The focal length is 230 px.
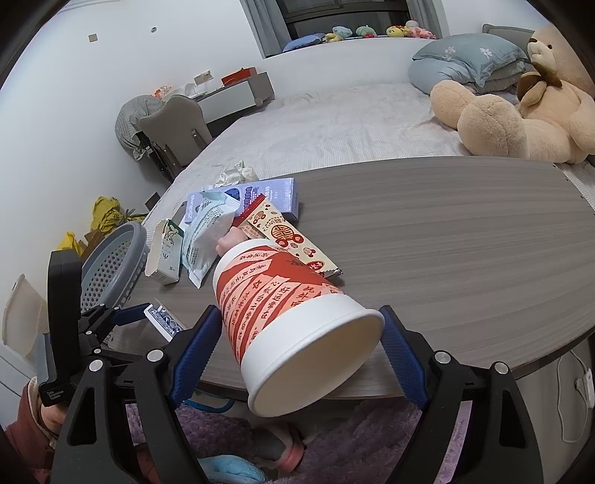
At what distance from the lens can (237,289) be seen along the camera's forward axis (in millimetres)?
102

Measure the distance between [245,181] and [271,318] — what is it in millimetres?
298

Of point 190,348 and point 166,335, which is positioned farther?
point 166,335

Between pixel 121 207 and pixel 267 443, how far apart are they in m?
1.676

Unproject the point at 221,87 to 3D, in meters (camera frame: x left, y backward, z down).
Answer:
(0.645, -1.454, -1.393)

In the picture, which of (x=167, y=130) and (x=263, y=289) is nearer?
(x=263, y=289)

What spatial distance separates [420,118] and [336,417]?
1.096 m

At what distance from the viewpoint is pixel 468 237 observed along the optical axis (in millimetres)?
187

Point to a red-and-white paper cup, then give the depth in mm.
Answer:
[293,327], 75 mm

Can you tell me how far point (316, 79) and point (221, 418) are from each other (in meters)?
1.987

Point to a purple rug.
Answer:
[353,446]

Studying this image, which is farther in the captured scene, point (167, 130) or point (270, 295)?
point (167, 130)

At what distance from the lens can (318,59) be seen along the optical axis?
4.045ft

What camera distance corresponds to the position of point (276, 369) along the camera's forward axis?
0.069 m

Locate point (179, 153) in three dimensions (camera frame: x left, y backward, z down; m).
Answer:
(0.792, -1.276, -0.671)

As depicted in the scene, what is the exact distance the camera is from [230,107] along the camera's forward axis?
1242 millimetres

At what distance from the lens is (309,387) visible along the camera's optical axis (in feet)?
0.333

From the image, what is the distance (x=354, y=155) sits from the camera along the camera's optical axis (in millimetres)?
548

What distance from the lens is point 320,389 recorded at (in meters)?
0.109
